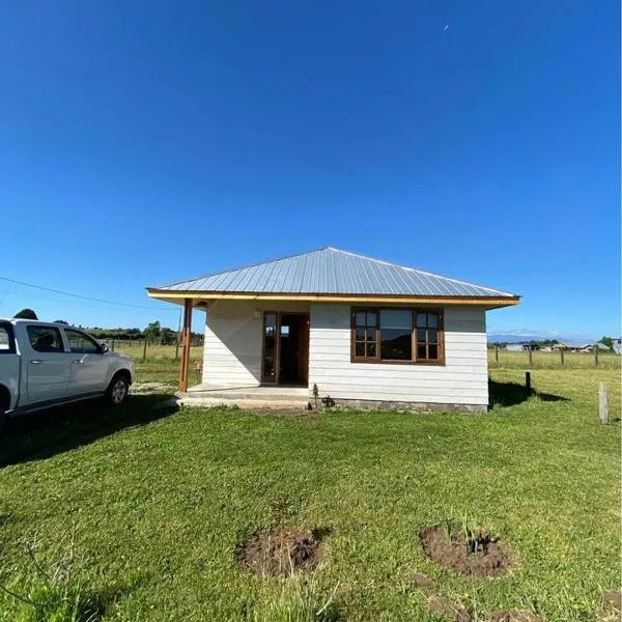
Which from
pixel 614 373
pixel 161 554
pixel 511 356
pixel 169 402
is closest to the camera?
pixel 161 554

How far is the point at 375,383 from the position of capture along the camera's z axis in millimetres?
9188

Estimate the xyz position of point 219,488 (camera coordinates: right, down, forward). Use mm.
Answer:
(-1044, 2023, 4227)

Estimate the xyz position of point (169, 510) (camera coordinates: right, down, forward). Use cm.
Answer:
(-141, 198, 369)

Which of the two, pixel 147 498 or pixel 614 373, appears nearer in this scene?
pixel 147 498

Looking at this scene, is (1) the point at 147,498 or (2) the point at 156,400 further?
(2) the point at 156,400

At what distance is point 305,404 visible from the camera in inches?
349

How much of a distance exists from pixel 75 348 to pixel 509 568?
24.7 feet

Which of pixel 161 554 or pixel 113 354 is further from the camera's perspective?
pixel 113 354

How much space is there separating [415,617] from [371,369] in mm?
6940

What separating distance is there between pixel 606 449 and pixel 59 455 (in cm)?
847

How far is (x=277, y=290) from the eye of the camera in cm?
944

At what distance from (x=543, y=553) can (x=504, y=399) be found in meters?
8.28

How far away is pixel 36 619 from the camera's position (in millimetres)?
2188

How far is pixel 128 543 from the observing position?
10.1 ft

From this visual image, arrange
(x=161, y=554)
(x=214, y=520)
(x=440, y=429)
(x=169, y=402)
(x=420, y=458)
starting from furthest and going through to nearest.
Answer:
(x=169, y=402) > (x=440, y=429) > (x=420, y=458) > (x=214, y=520) > (x=161, y=554)

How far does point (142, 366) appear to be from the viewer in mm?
18297

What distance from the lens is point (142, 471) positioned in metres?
4.71

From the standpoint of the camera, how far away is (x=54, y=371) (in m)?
6.45

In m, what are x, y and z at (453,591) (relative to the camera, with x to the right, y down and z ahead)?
(1.00, 1.96, 2.60)

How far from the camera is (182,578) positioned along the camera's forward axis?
2.66 m

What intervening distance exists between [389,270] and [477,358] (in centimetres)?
376

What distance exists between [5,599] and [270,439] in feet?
13.4
